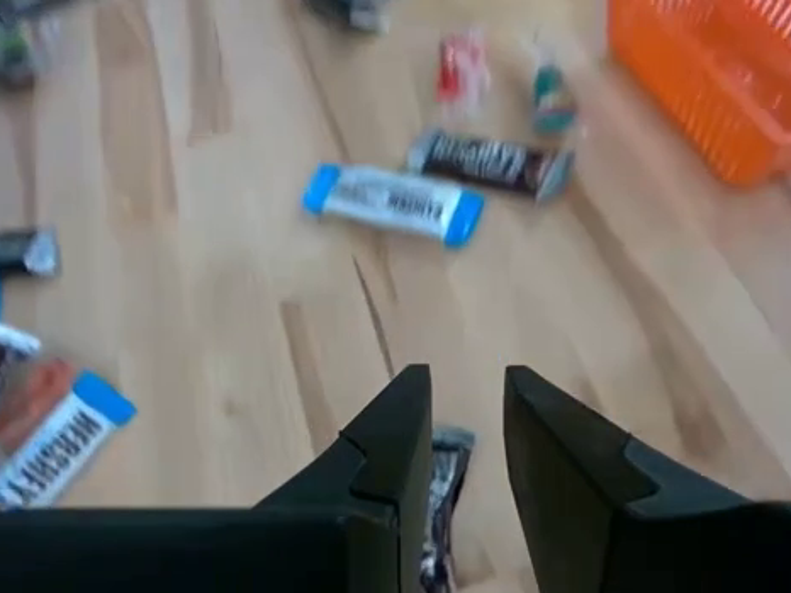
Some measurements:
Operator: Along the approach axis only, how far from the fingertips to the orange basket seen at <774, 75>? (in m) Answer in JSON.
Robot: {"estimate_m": 0.25}
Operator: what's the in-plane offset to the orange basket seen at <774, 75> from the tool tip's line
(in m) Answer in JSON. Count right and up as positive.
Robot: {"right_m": 0.19, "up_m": 0.07}
